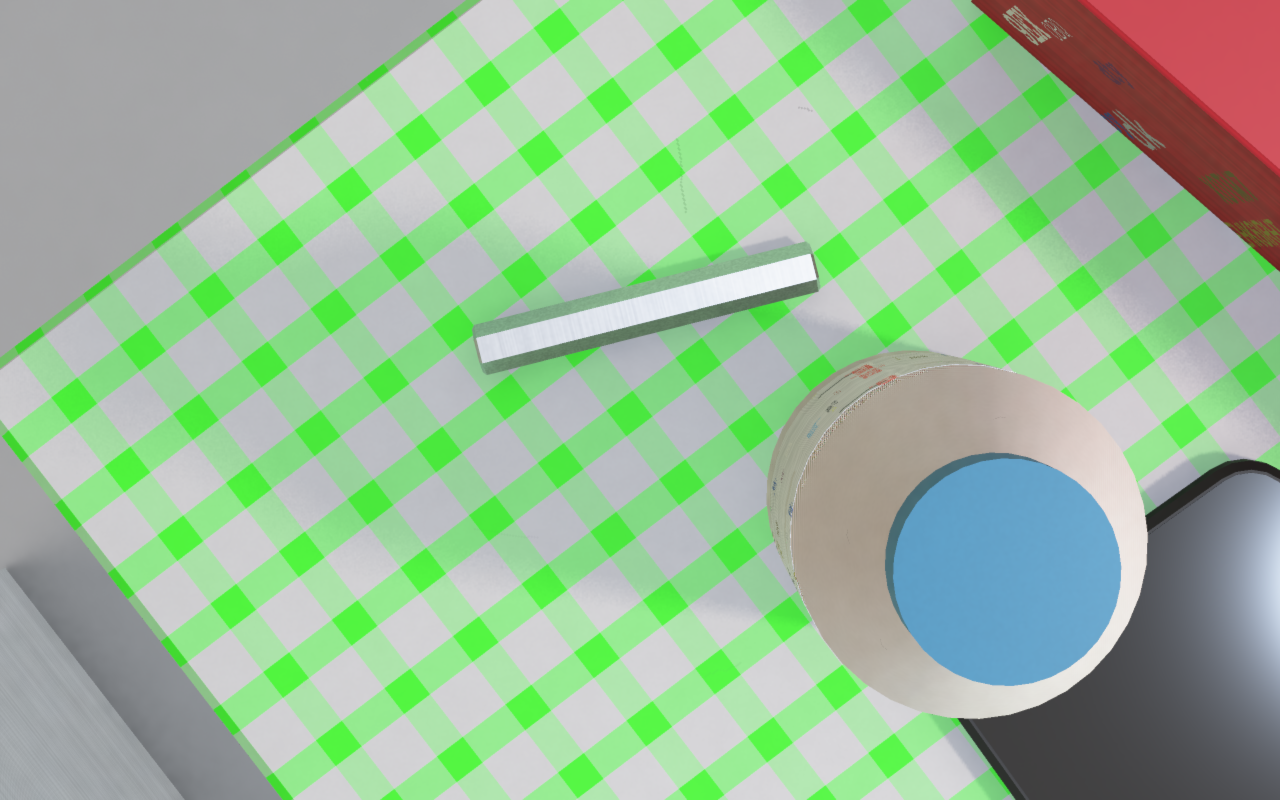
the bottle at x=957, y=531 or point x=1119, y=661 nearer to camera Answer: bottle at x=957, y=531
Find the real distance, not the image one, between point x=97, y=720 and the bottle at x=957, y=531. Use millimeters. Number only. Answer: 990
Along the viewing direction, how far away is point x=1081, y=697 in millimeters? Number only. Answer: 529
